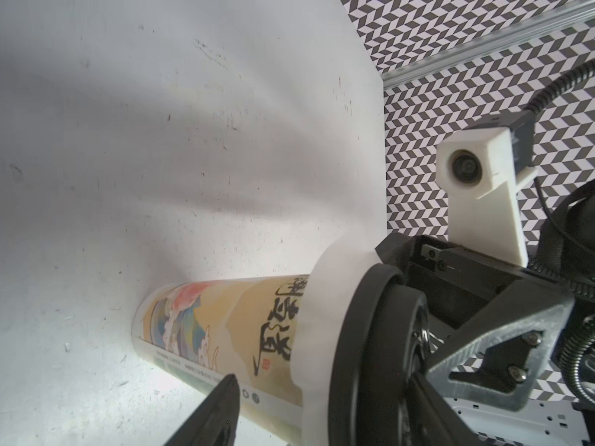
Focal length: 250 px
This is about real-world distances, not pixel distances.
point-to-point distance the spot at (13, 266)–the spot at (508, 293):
26.7cm
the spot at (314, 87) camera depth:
45.3cm
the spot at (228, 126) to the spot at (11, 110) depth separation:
13.1cm
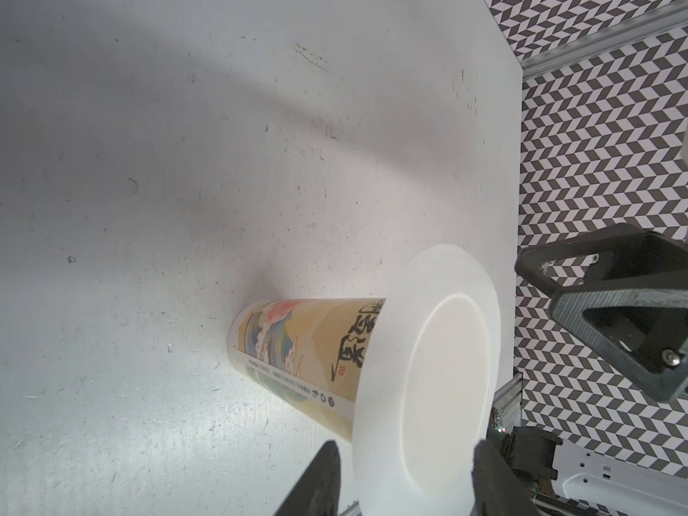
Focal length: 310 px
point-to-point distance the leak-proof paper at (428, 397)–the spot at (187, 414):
18.8cm
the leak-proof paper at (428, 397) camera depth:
12.4cm
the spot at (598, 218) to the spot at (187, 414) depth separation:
39.6cm
